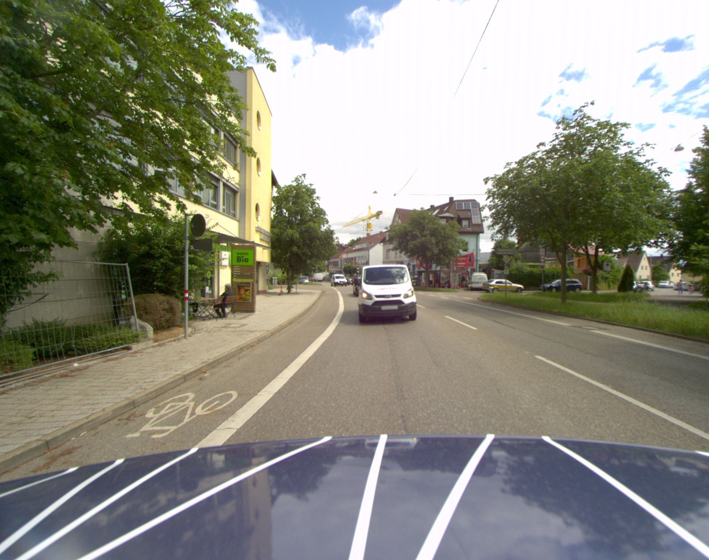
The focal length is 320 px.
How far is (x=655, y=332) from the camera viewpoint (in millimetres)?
8340

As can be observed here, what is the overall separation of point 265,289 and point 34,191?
2603 cm

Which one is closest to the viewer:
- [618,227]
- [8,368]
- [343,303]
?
[8,368]

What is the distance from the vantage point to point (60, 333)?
7.57 metres

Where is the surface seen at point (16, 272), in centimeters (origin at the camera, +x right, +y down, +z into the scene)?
(-497, -12, 522)

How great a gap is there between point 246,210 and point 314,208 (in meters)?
7.88

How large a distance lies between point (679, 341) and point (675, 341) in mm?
95

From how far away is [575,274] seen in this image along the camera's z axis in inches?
1329

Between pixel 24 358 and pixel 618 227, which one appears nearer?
pixel 24 358

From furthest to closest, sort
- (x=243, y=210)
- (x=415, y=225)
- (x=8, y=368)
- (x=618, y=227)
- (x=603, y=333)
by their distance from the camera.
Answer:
(x=415, y=225), (x=243, y=210), (x=618, y=227), (x=603, y=333), (x=8, y=368)

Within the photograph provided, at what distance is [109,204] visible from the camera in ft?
23.2

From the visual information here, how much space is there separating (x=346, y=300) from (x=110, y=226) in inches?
594

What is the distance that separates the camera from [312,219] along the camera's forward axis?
2812 centimetres

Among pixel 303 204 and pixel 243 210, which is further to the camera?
pixel 303 204

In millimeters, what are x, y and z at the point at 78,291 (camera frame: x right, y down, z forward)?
(-7180, 294, 9084)

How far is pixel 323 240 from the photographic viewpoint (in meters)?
28.2

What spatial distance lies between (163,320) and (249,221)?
41.6 feet

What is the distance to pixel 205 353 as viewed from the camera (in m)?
7.60

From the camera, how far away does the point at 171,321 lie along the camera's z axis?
9.60 metres

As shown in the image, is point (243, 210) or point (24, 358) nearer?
point (24, 358)

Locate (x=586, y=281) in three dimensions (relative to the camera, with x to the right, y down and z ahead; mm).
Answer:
(26944, 144, 34016)

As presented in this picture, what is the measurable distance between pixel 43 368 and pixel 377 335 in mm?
7067

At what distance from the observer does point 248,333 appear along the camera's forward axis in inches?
398
